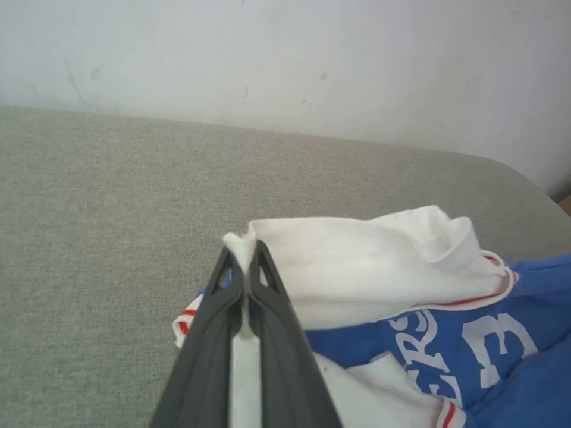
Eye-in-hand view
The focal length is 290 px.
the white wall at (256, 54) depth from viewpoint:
43.9 centimeters.
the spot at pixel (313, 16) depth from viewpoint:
41.8 centimeters.
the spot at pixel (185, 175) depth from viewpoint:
28.0 centimeters.
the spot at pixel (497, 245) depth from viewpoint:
34.6 centimeters.
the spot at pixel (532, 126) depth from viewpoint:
72.8 centimeters.
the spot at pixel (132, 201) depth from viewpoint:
23.7 centimeters.
